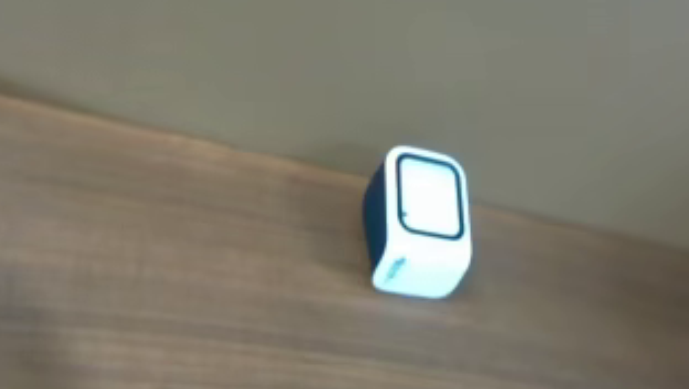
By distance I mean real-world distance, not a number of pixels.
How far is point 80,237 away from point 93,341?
10.0 cm

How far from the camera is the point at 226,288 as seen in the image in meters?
0.61

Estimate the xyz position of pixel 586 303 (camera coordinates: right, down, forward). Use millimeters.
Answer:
(259, 118, 784)

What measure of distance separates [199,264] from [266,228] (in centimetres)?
8.3

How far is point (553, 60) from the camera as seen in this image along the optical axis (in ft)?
2.31

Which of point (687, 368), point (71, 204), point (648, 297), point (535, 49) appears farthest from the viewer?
point (648, 297)

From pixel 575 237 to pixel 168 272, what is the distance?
49.3cm

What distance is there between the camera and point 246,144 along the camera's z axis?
0.75 meters

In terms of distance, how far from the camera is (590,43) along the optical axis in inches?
27.30

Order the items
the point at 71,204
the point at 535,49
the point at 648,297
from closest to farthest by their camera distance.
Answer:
the point at 71,204
the point at 535,49
the point at 648,297

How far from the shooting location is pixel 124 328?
0.55 meters

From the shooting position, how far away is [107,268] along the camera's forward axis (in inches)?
22.85

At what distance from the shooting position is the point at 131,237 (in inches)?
24.06

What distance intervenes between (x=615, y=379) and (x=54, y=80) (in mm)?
619

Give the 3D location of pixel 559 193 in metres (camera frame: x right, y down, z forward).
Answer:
(0.249, -0.001, 0.851)

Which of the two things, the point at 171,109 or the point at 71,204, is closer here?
the point at 71,204

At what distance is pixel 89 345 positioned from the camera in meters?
0.53

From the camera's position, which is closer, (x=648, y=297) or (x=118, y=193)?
(x=118, y=193)

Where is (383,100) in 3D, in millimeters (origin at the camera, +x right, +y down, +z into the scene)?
(37, -94, 723)

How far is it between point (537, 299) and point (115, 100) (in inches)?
18.71

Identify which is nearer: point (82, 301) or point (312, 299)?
point (82, 301)

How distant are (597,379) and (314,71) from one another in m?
0.41

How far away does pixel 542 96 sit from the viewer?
738 mm
